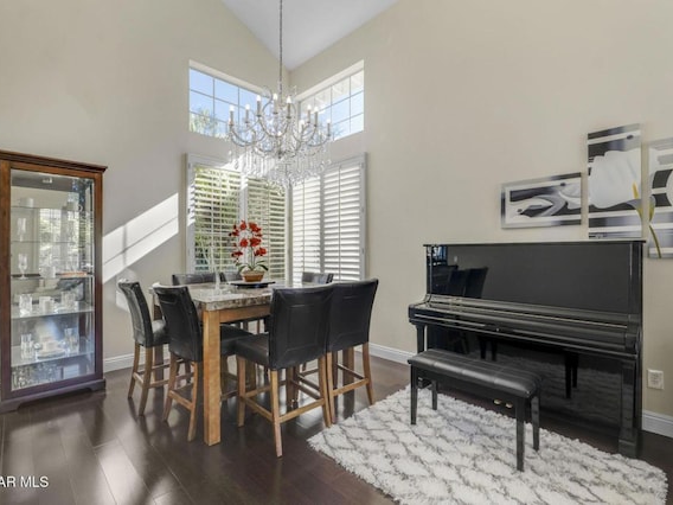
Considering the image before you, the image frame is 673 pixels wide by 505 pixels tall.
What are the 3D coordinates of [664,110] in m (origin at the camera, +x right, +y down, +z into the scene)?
(2.21, -0.95, 2.34)

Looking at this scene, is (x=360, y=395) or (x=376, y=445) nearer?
(x=376, y=445)

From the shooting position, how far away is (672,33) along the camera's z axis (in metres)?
2.31

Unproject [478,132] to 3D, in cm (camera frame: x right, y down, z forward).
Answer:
(134, -114, 331)

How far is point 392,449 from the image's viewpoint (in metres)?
2.18

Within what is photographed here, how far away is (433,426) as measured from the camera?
2456 millimetres

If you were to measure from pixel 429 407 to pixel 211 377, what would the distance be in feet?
5.43

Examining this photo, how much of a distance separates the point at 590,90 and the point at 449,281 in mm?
1804

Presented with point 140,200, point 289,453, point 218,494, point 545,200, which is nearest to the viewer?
point 218,494

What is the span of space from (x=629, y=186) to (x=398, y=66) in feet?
8.55

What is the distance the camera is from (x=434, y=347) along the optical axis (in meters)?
3.16

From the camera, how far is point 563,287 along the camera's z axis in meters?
2.48

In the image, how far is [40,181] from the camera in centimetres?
310

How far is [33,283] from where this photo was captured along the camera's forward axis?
3102 millimetres

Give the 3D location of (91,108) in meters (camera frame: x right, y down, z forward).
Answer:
(-2.44, -1.44, 3.57)

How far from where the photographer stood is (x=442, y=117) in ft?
11.7

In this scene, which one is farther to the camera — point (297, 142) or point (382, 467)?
point (297, 142)

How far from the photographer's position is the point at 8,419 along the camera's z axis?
2.68 meters

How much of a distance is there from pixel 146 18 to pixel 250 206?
236cm

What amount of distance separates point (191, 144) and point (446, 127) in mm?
2950

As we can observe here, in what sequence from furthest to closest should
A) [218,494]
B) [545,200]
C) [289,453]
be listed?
[545,200] → [289,453] → [218,494]

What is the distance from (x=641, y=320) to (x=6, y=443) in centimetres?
409
